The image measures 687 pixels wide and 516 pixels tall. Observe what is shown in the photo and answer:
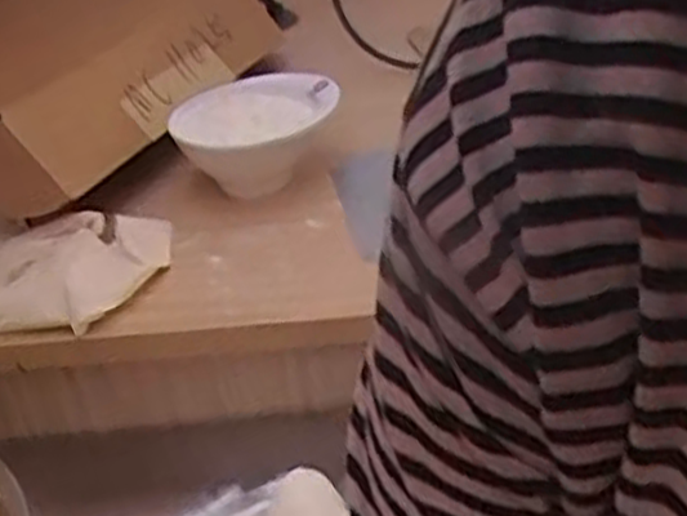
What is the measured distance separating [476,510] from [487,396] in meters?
0.04

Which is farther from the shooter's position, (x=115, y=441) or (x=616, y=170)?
(x=115, y=441)

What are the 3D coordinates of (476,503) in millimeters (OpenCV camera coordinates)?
(41, 77, 304)

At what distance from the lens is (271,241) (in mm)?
775

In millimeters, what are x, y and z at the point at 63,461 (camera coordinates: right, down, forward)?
(-212, 154, 728)

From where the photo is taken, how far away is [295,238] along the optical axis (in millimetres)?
775

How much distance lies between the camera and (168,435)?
0.73 m

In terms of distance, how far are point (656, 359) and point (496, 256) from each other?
0.05 m

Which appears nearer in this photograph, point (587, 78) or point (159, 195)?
point (587, 78)

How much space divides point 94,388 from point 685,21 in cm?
55.8

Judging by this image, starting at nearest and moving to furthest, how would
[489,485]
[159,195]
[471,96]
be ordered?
[471,96]
[489,485]
[159,195]

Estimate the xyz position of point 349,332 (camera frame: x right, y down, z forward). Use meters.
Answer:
(0.005, 0.052, 0.687)

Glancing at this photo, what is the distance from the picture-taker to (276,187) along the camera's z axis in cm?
81.1

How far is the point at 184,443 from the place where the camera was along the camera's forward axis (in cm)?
72.7

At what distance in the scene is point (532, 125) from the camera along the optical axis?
0.24 metres

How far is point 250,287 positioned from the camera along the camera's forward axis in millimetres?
717

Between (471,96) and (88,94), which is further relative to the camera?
(88,94)

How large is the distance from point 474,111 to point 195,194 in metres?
0.57

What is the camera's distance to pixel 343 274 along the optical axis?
71.0cm

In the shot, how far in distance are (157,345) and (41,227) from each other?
148 mm

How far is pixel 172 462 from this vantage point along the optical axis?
0.73 meters

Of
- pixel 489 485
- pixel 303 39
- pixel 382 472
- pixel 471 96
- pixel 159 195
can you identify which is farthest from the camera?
pixel 303 39

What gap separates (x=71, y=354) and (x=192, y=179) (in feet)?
0.67
